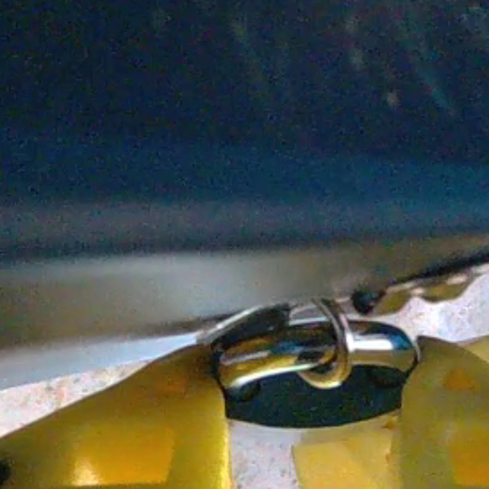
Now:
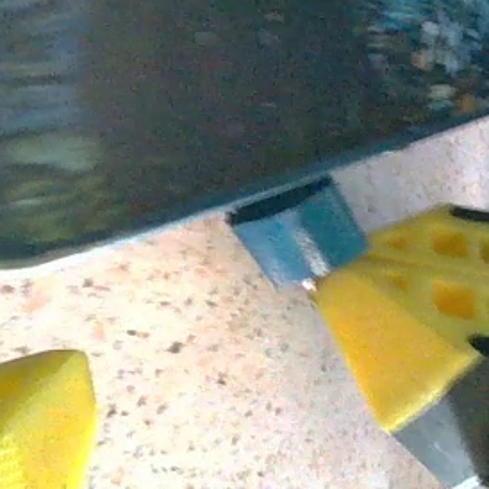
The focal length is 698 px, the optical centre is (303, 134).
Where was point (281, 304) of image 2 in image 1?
hidden
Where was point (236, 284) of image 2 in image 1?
hidden
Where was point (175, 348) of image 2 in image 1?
out of view
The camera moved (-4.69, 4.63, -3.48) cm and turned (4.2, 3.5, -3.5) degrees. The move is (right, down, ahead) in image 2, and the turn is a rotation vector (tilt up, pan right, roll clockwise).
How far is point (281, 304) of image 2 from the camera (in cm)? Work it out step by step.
Same point in image 1: hidden, so can't triangulate
Estimated depth ≈ 22.1 cm
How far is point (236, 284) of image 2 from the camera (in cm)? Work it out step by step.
Same point in image 1: hidden, so can't triangulate
Estimated depth ≈ 20.2 cm
